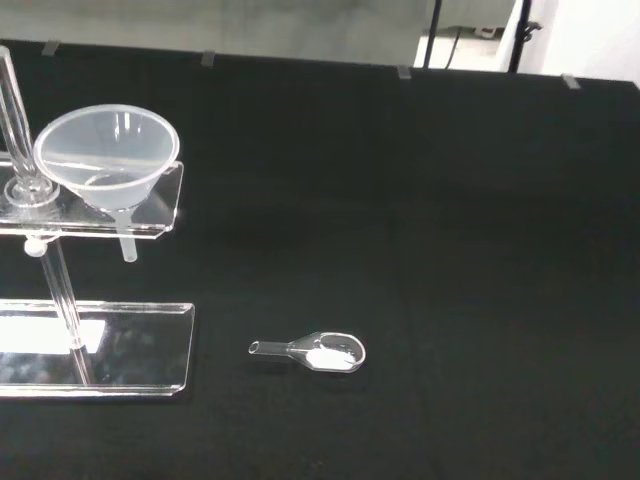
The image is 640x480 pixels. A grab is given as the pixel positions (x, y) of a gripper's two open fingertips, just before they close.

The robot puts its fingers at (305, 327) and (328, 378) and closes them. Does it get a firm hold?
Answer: Yes

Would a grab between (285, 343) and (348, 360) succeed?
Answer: No

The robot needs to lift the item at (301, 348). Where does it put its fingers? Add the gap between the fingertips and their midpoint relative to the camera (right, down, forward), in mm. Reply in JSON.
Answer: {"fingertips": [[302, 328], [332, 379]], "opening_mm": 62, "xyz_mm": [-5, 104, 568]}

